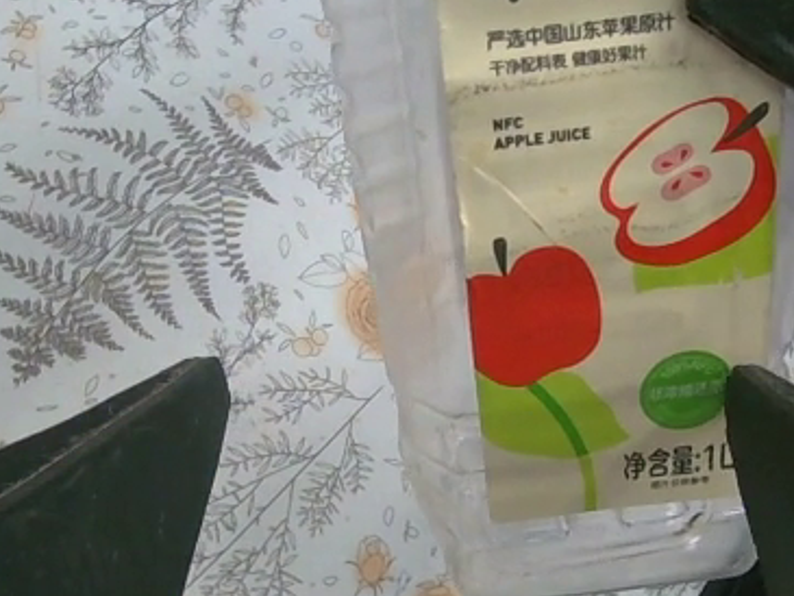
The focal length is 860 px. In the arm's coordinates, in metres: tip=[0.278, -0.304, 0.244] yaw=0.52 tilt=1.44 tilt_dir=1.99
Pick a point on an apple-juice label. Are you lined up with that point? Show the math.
Apple-juice label: at (612, 135)
Where the gripper would land, going straight down: (473, 382)
Gap right in the picture ≈ -0.006 m (as if seen from straight overhead; perspective puts the point's pixel right of the landing spot)
Gap up in the picture ≈ 0.023 m
Picture right, in the arm's axes = (cos(yaw), sin(yaw)) = (cos(0.52), sin(0.52)) = (0.868, 0.497)
Picture up, in the arm's axes = (-sin(yaw), cos(yaw)) = (-0.497, 0.868)
Move = gap right × picture right + gap up × picture up = -0.006 × (0.868, 0.497) + 0.023 × (-0.497, 0.868) = (-0.017, 0.017) m
Goal = tip + move = (0.278, -0.304) + (-0.017, 0.017) = (0.261, -0.287) m
Length of the move = √((-0.017)² + 0.017²) = 0.024 m
Lined up (within 0.02 m)? 0.024 ≥ 0.02, so no
